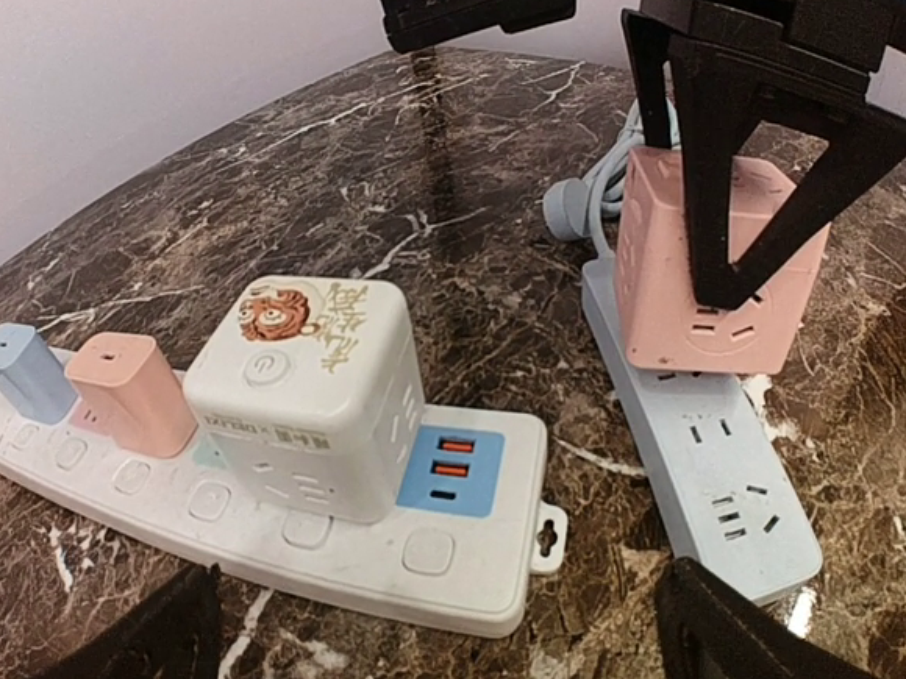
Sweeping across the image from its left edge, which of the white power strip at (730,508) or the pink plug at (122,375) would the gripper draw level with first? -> the pink plug
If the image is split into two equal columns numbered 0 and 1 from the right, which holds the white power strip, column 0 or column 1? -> column 0
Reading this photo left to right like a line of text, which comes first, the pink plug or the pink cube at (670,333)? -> the pink plug
